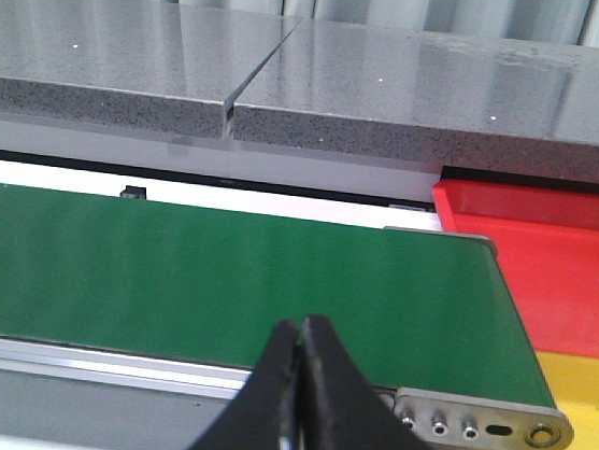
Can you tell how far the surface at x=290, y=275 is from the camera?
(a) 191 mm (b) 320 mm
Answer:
(b) 320 mm
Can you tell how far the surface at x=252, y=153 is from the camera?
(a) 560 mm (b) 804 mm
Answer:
(a) 560 mm
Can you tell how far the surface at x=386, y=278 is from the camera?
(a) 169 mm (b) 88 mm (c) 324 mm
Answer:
(c) 324 mm
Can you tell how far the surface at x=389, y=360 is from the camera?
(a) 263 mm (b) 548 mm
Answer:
(a) 263 mm
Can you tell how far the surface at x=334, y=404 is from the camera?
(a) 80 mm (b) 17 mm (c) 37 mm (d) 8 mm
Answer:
(a) 80 mm
